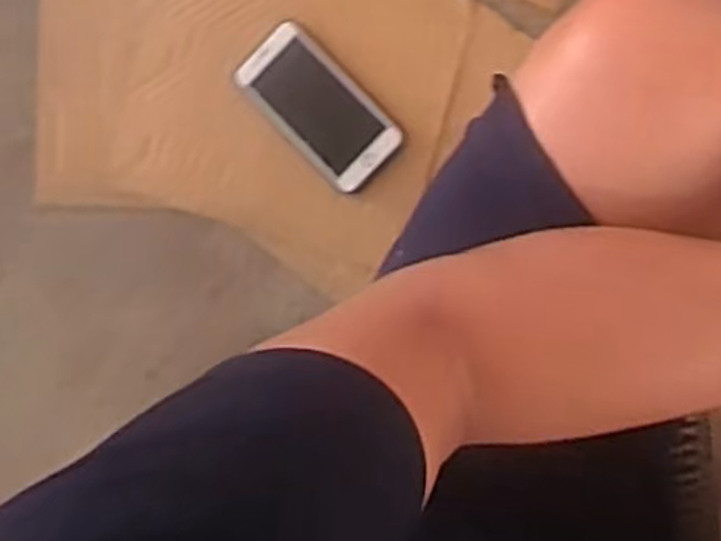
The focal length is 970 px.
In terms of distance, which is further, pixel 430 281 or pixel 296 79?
pixel 296 79

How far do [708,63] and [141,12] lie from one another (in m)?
0.651

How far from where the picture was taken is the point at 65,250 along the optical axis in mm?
996

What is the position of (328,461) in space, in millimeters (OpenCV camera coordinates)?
(-10, 63, 342)

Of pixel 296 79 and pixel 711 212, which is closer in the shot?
pixel 711 212

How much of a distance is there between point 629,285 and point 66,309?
28.39 inches

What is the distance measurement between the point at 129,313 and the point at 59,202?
0.128 metres

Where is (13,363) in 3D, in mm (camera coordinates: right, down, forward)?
(-342, 88, 1042)

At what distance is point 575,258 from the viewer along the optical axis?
1.343 feet

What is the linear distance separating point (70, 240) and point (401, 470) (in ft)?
2.275

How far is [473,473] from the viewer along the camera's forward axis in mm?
559

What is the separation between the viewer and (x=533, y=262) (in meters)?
0.411

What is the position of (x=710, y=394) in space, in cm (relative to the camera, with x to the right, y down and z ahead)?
(14.8, 5.3, 40.6)

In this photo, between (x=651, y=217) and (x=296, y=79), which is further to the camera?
(x=296, y=79)

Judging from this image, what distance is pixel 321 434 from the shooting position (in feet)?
1.136

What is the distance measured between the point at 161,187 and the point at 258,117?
0.118 metres

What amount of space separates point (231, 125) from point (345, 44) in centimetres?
13.4

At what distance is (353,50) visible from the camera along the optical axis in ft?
2.910

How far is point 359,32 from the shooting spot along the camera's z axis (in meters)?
0.880

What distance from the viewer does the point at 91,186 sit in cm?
97.1

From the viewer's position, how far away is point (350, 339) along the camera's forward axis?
40.8cm
